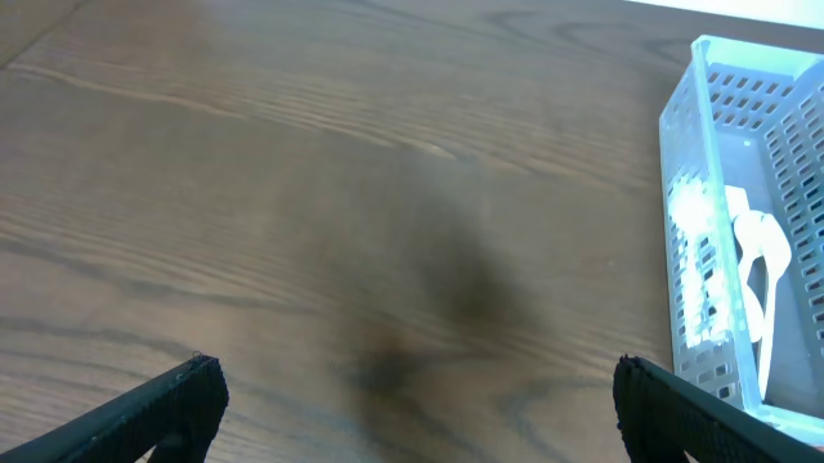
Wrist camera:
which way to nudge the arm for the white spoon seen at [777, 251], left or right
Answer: Right.
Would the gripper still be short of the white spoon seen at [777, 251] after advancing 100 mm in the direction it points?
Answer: Yes.
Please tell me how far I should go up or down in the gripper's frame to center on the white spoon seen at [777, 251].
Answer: 95 mm down.
